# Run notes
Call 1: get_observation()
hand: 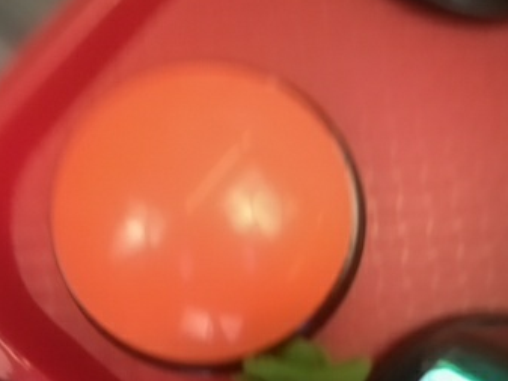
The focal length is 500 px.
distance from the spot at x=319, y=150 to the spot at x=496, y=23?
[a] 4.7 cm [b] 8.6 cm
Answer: b
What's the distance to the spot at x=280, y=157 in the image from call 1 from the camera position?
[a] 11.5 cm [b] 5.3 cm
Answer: a
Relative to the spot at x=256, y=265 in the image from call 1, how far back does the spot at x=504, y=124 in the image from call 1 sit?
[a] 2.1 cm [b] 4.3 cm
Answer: b
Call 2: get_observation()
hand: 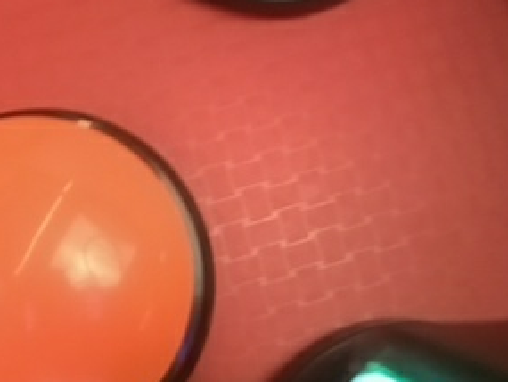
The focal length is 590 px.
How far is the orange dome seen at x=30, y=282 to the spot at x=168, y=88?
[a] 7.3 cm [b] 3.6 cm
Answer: a
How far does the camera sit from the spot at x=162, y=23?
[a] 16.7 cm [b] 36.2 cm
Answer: a
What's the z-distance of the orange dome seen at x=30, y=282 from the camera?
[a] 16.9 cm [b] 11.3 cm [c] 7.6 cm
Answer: b
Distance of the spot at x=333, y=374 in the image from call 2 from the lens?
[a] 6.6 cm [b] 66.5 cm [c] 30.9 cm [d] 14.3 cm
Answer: d
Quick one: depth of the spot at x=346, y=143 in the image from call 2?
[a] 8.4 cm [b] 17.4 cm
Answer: b
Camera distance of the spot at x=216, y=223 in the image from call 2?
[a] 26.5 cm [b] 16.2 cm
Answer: b
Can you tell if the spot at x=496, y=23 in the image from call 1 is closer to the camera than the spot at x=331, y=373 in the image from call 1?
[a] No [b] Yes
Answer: a
